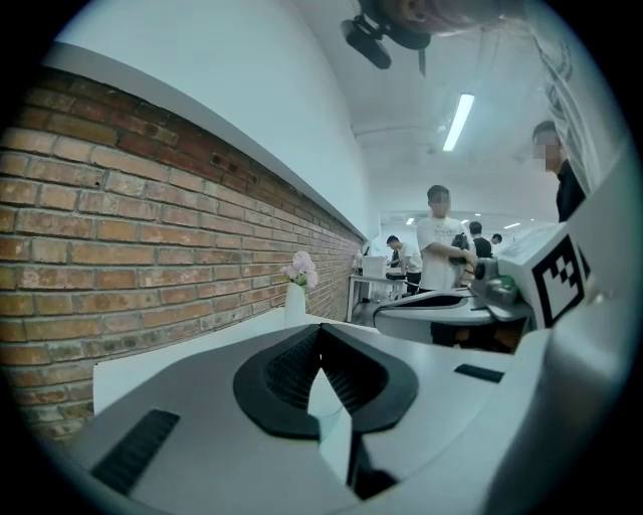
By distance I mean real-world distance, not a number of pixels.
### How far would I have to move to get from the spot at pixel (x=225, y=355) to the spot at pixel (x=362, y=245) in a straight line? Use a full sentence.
The distance from the spot at pixel (x=225, y=355) to the spot at pixel (x=362, y=245) is 313.4 cm.

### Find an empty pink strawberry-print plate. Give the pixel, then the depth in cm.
I don't see an empty pink strawberry-print plate.

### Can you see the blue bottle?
no

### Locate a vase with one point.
(x=296, y=297)

